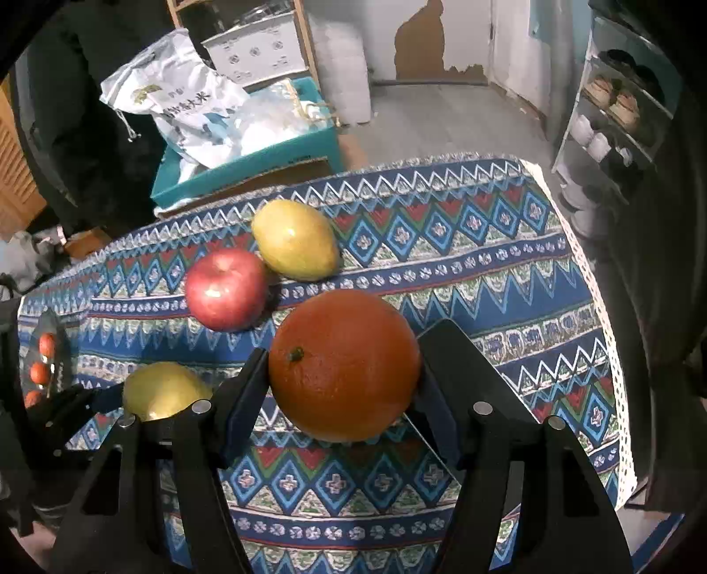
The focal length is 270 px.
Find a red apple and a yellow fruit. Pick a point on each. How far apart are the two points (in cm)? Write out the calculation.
Red apple: pixel (226, 284), depth ≈ 19.1 cm
Yellow fruit: pixel (295, 239), depth ≈ 20.7 cm
Difference in the image plane ≈ 6.1 cm
Depth difference = 20.7 − 19.1 = 1.6 cm
Total distance = √(difference in the image plane² + depth difference²) = √(6.1² + 1.6²) = 6.3 cm
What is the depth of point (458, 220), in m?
0.24
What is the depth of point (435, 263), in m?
0.23
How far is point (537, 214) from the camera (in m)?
0.21
